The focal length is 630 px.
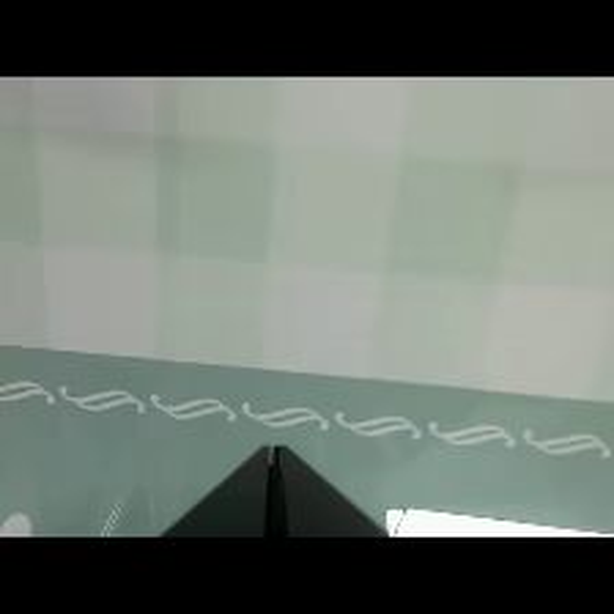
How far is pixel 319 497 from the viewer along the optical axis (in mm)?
152

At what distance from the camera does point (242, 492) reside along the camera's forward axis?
0.16 meters

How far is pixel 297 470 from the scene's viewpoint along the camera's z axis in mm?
173

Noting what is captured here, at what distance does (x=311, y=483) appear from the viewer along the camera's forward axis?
0.16m

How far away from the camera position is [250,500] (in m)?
0.15

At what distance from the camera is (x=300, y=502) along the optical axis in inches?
5.91

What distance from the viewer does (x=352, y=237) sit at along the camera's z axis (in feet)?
0.79

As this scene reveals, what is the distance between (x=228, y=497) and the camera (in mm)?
151
